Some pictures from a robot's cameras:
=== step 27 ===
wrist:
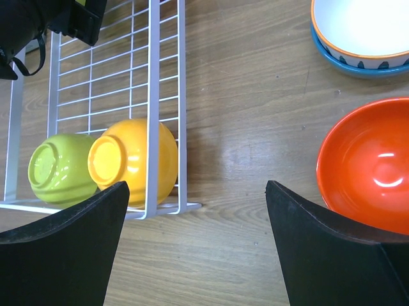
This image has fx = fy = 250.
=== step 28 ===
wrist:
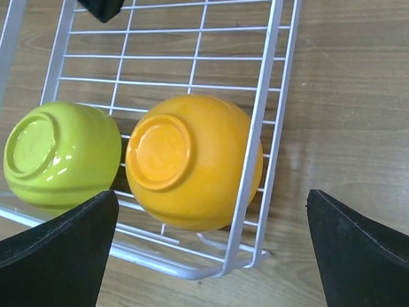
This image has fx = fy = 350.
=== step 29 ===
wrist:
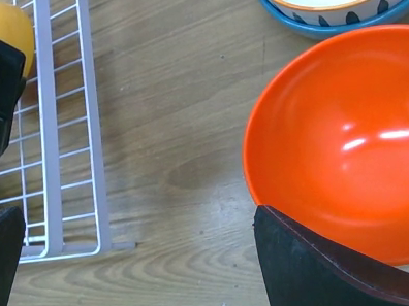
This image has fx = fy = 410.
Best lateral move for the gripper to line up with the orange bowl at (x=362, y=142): right.
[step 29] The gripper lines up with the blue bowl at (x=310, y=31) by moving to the right.
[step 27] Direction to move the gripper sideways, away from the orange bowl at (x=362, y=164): left.
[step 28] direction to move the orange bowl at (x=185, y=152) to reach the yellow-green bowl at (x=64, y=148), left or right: left
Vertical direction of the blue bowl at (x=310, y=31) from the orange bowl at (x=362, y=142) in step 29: up
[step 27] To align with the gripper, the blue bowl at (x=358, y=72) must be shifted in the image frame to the left.
